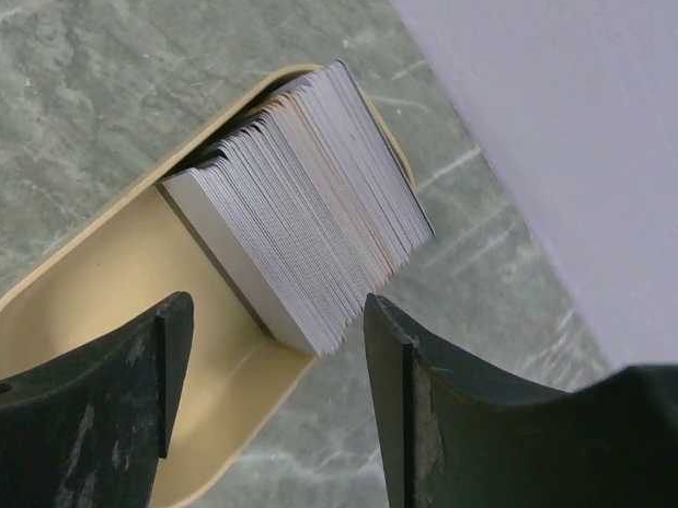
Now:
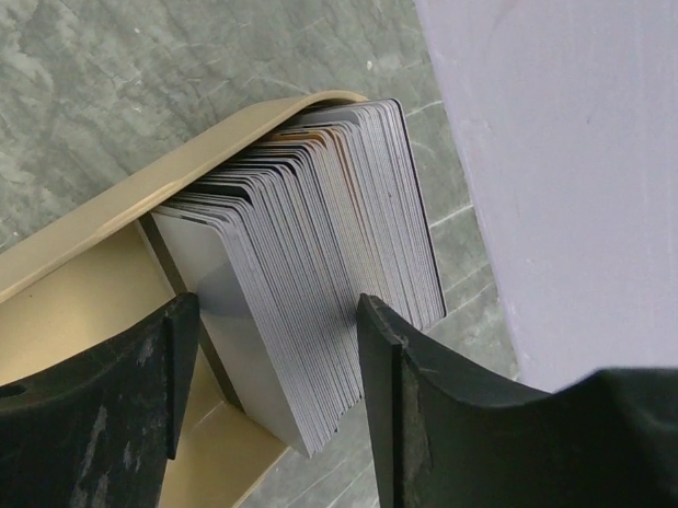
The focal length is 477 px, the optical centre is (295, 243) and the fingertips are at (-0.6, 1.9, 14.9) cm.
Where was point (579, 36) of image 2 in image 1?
out of view
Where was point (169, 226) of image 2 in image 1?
[172, 185]
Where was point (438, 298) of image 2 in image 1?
[422, 218]
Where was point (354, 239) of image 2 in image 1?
[325, 176]
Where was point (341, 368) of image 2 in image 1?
[335, 283]
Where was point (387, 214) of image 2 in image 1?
[353, 152]
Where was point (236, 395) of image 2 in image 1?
[265, 325]
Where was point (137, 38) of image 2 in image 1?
[147, 61]
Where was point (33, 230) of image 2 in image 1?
[94, 213]
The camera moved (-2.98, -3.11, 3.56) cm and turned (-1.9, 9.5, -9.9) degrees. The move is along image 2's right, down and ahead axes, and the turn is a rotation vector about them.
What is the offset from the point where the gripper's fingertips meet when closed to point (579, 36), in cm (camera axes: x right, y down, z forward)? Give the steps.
Match in image 1: out of view, so can't triangulate
Depth by eye ≈ 19.4 cm
Right of the camera ≈ 11.7 cm
Down from the camera ≈ -8.6 cm
Offset = (right, down, depth) - fingertips = (11.7, -8.6, 19.4) - (-0.6, 1.9, 14.9) = (12.3, -10.5, 4.5) cm
If I closed now, would that point be between the fingertips? no
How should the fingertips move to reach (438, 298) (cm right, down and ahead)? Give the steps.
Match in image 1: (422, 218)
Lens distortion: small
Corrected for the turn = (422, 218) rotated by (1.9, -9.5, 9.9) degrees = (344, 218)
Shift in x = 344 - 438 = -94 px
Pixels from centre = 344 - 295 = 49 px
Depth = (focal length · move right - pixels from centre · move ahead) / shift = (477 · (-2.98) - 49 · 3.56) / (-94) = (-1421.46 - 174.44) / (-94) = -1595.9 / (-94) = 17.0 cm
Right of the camera = (x - centre x) · depth / focal length = (438 - 295) · 17.0 / 477 = 5.1 cm
Down from the camera = (y - centre y) · depth / focal length = (298 - 243) · 17.0 / 477 = 2.0 cm
Offset = (right, down, depth) - fingertips = (5.1, 2.0, 17.0) - (-0.6, 1.9, 14.9) = (5.7, 0.1, 2.1) cm
If I closed now, would that point be between the fingertips? no
